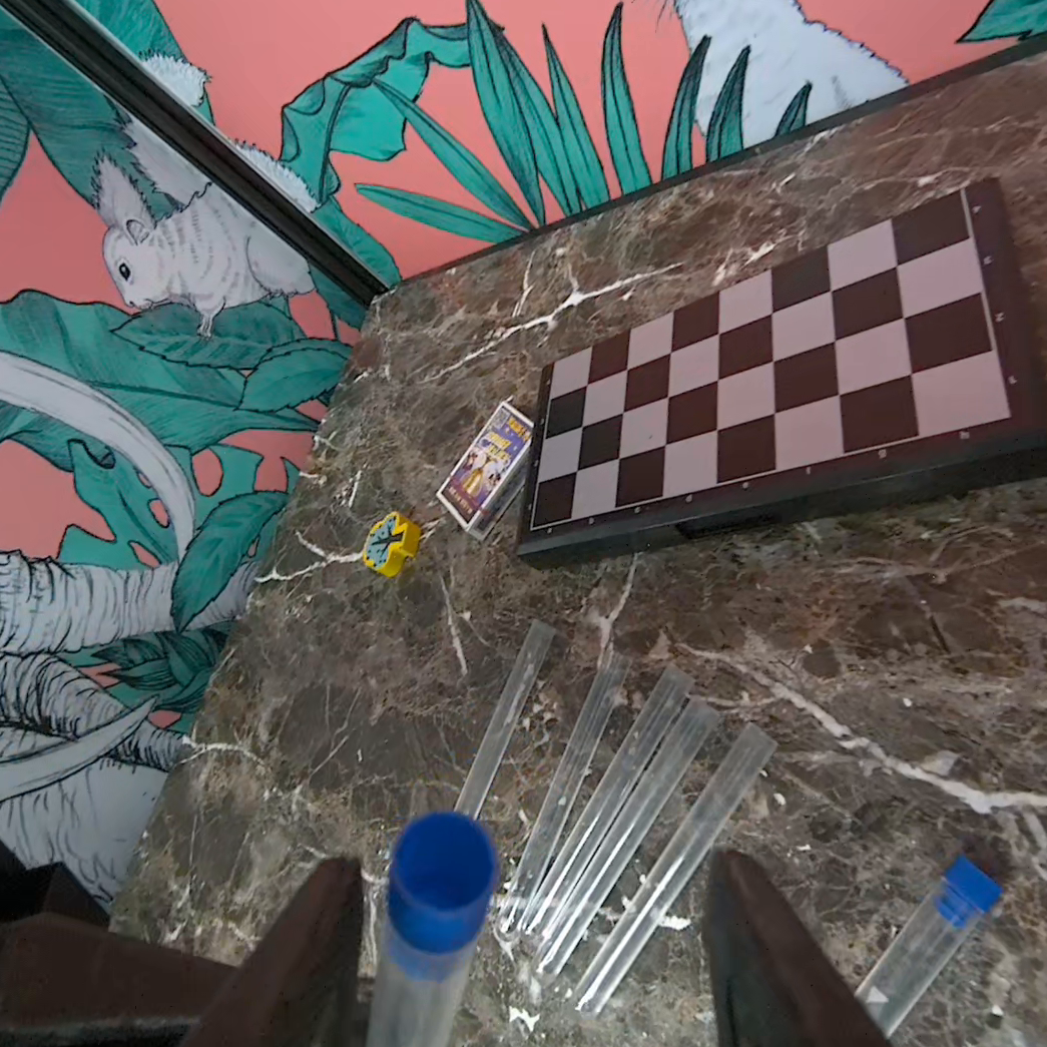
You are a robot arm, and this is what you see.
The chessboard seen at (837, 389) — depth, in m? The camera is 0.333 m from the chessboard seen at (837, 389).
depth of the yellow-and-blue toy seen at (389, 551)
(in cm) 55.4 cm or so.
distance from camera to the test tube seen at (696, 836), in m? It's about 0.316 m away.
